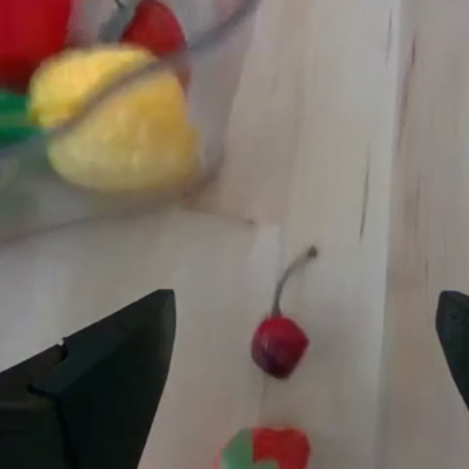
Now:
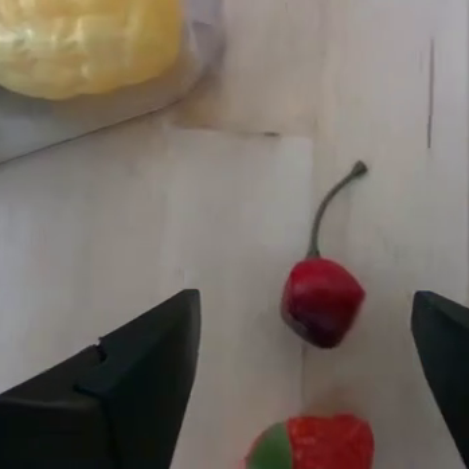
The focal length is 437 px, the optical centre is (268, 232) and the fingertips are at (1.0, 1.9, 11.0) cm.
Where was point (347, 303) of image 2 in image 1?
[297, 347]
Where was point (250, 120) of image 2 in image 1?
[237, 210]
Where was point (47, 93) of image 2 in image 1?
[98, 186]
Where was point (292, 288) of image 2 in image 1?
[259, 335]
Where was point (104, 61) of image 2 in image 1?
[146, 175]
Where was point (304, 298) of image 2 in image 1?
[267, 343]
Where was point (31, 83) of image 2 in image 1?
[91, 181]
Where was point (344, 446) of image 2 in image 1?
[288, 450]
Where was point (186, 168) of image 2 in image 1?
[187, 241]
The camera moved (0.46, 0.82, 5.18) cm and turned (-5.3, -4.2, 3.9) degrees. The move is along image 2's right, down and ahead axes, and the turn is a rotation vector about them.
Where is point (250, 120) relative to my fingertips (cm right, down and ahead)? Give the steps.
Same point in image 1: (237, 210)
Lens distortion: small
With the camera's turn undone = (237, 210) rotated by (5.3, 4.2, -3.9) degrees = (266, 170)
Disparity in y = 170 - 120 = 50 px
Pixels from centre = 170 - 232 = -62 px
Depth = (focal length * move down - pixels from centre * move ahead) / disparity = (437 * 0.82 - (-62) * 5.18) / 50 = (358.34 - (-321.16)) / 50 = 679.5 / 50 = 13.6 cm
Right of the camera = (x - centre x) * depth / focal length = (250 - 268) * 13.6 / 437 = -0.6 cm
Down from the camera = (y - centre y) * depth / focal length = (120 - 232) * 13.6 / 437 = -3.5 cm
Offset = (right, down, depth) - fingertips = (-0.6, -3.5, 13.6) - (1.0, 1.9, 11.0) = (-1.6, -5.4, 2.6) cm
Would the fingertips close on that exact spot? no
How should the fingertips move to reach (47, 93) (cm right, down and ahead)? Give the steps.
Same point in image 1: (98, 186)
Lens distortion: small
With the camera's turn undone = (98, 186) rotated by (5.3, 4.2, -3.9) degrees = (128, 157)
Disparity in x = 128 - 47 = 81 px
Pixels from centre = 128 - 268 = -140 px
Depth = (focal length * move right - pixels from centre * move ahead) / disparity = (437 * 0.46 - (-140) * 5.18) / 81 = (201.02 - (-725.2)) / 81 = 926.22 / 81 = 11.4 cm
Right of the camera = (x - centre x) * depth / focal length = (47 - 268) * 11.4 / 437 = -5.8 cm
Down from the camera = (y - centre y) * depth / focal length = (93 - 232) * 11.4 / 437 = -3.6 cm
Offset = (right, down, depth) - fingertips = (-5.8, -3.6, 11.4) - (1.0, 1.9, 11.0) = (-6.8, -5.5, 0.4) cm
Would the fingertips close on that exact spot? no
